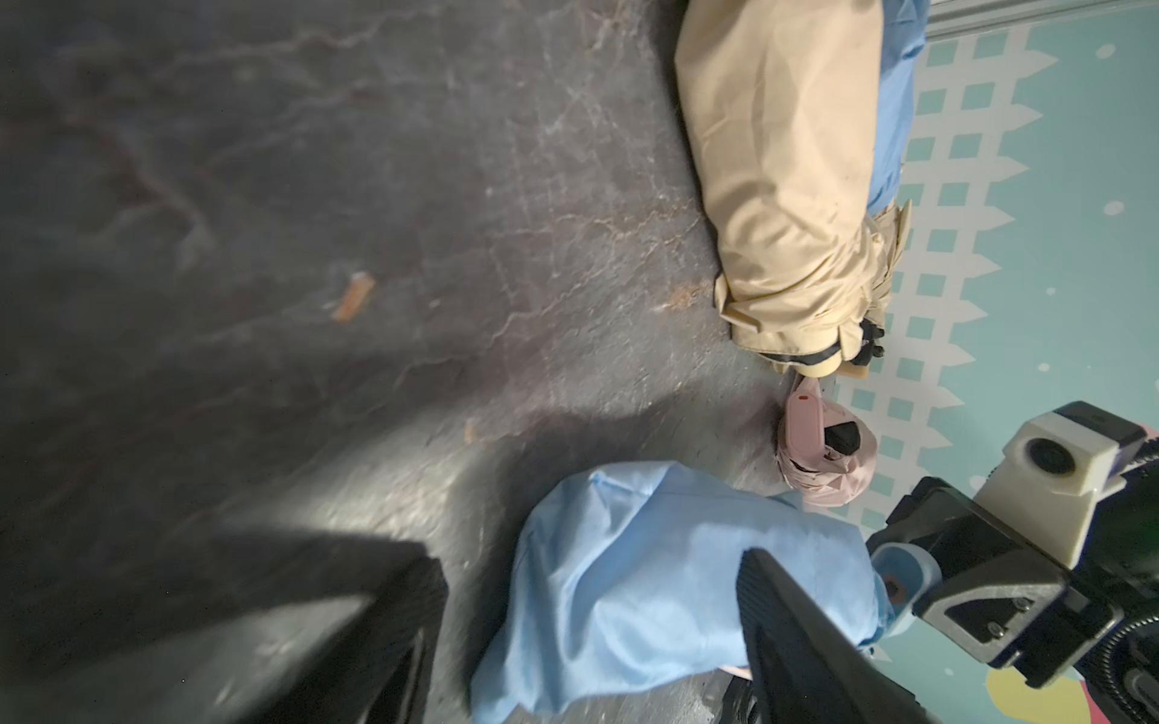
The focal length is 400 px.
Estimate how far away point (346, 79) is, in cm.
6.3
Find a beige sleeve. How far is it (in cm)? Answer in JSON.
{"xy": [779, 64], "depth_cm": 10.6}
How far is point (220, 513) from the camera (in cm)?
6.1
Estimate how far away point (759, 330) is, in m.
0.189
